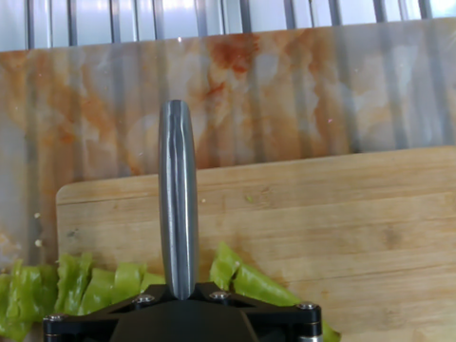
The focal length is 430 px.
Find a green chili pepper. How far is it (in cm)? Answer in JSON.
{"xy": [73, 266], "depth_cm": 33.8}
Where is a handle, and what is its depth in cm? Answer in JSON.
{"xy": [177, 242], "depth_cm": 14.9}
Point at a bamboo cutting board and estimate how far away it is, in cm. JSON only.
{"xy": [354, 224], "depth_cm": 34.9}
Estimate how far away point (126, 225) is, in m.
0.356
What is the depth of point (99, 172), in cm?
38.1
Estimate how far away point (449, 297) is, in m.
0.338
